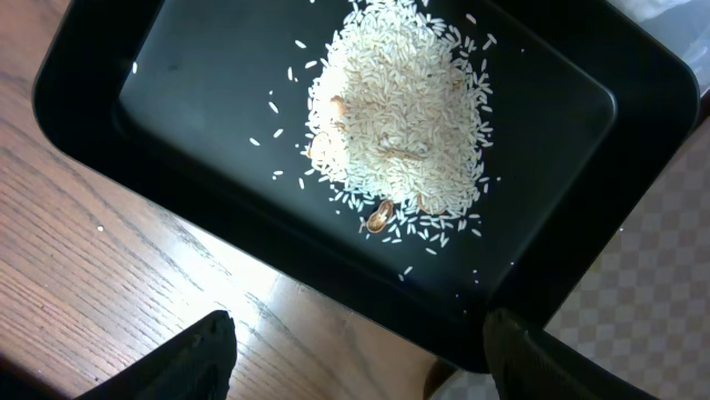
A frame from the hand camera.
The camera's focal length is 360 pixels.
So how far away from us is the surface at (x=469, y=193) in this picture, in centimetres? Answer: about 21.4 centimetres
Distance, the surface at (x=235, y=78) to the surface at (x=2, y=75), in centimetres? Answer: about 12.2 centimetres
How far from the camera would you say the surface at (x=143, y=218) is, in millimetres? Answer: about 209 millimetres
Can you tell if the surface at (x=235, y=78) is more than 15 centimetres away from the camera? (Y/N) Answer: Y
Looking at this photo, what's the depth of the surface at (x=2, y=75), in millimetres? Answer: about 189 millimetres
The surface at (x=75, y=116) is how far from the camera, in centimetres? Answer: about 17.3 centimetres
